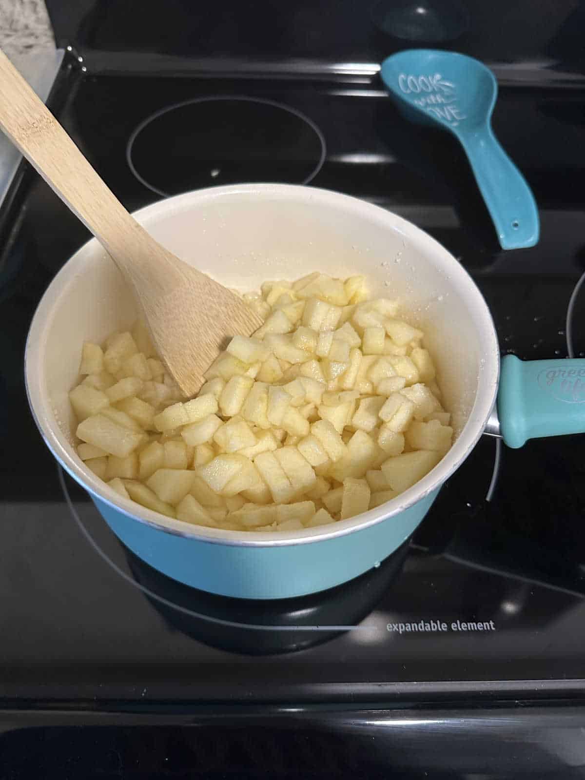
Operator: The point at [157, 591] — depth (centimeters)? No need to be exact.
Robot: 41 centimeters or so.
Operator: How far off is the diced apple piece near [109, 435] from whoever took this picture (centimeters)? No need to be exact.
Robot: The diced apple piece near [109, 435] sits about 41 centimeters away.
Operator: Along the viewing direction, how far away is the point at [107, 20] (centimeters)? No need to be exact.
Robot: It's about 57 centimeters away.
